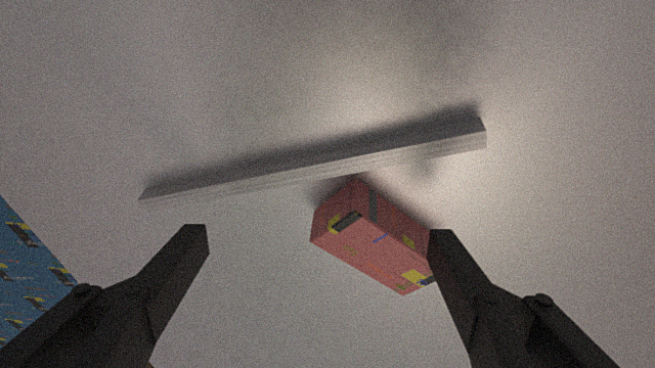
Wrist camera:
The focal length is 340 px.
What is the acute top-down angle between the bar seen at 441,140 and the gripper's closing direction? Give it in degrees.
19
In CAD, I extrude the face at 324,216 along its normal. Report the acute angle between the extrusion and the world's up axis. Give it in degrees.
90
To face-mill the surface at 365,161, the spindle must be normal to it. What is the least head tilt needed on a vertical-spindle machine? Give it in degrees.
1
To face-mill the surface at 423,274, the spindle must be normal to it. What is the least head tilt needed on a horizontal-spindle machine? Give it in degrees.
90
